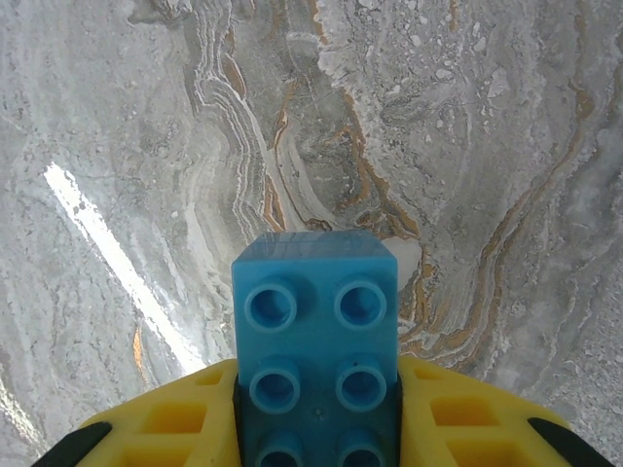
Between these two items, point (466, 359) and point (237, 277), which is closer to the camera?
point (237, 277)

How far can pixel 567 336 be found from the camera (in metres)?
0.155

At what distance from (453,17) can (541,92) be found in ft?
0.145

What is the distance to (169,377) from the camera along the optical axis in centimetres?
15.8

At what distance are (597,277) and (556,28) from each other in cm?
9.8

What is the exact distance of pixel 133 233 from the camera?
150mm

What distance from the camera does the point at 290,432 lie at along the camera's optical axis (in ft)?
0.256

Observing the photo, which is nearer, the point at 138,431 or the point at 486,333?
the point at 138,431

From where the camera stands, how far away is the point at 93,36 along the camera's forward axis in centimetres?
14.0

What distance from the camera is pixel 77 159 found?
14.6cm

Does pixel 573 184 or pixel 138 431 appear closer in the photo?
pixel 138 431

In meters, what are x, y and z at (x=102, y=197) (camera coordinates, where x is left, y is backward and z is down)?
(0.082, -0.148, -0.014)

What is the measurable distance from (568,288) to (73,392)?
0.209 meters

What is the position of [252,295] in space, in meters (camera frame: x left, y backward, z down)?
(0.011, -0.072, 0.012)

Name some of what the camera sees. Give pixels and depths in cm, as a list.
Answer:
- light blue lego brick (316, 331): 7.6 cm

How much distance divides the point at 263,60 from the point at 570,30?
0.115m

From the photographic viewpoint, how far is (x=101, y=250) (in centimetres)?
15.0

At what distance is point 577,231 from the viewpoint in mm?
149
